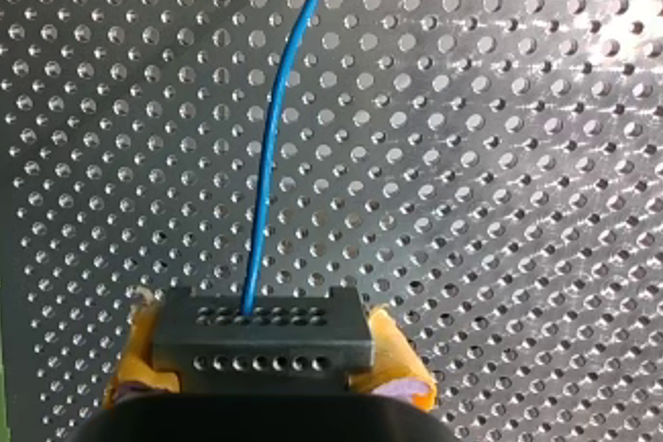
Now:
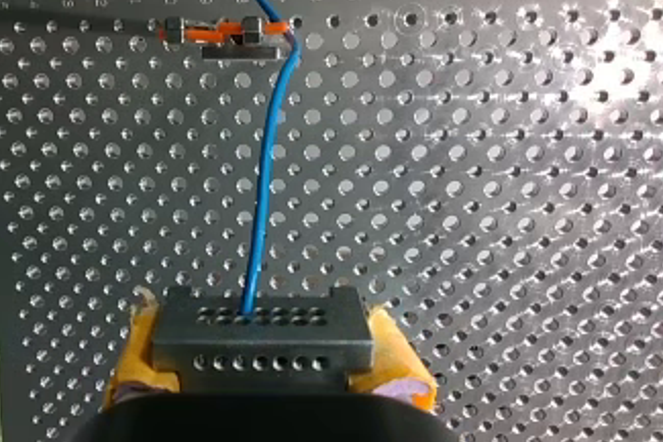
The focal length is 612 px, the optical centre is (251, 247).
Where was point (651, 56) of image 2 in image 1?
out of view
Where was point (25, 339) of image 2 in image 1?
[27, 267]
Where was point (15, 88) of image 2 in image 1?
[18, 2]
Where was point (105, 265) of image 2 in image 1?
[109, 194]
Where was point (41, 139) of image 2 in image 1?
[45, 58]
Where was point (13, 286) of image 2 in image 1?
[15, 212]
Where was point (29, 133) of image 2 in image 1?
[32, 51]
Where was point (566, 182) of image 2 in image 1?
[590, 119]
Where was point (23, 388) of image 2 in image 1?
[25, 316]
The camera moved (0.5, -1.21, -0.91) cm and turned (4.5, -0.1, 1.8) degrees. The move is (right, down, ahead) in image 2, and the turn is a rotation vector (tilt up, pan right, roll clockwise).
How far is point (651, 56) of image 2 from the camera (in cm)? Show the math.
In image 1: out of view, so can't triangulate
Depth by eye ≈ 31.3 cm
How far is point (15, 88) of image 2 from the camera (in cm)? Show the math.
In image 1: (18, 2)
Lens distortion: small
Corrected for the turn = (18, 2) rotated by (-4.5, 0.1, -1.8) degrees = (19, 63)
Disparity in y = 63 - 88 = -25 px
Pixels from centre = 63 - 247 = -184 px
Depth = (focal length * move down - pixels from centre * move ahead) / disparity = (612 * (-1.21) - (-184) * (-0.91)) / (-25) = (-740.52 - 167.44) / (-25) = -907.96 / (-25) = 36.3 cm
